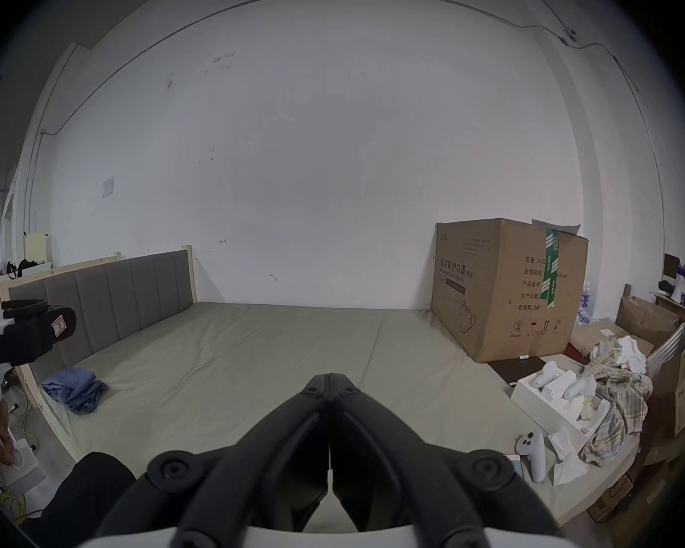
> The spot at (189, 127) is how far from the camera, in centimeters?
Looks like 111.6 cm.
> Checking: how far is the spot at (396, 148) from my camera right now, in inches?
Roughly 44.2 in from the viewpoint.
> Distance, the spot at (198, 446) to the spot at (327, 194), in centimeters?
About 120.7 cm.
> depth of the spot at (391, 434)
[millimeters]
About 60 mm from the camera.
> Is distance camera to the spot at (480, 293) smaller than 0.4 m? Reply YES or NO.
NO.
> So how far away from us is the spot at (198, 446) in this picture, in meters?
Approximately 0.305 m.
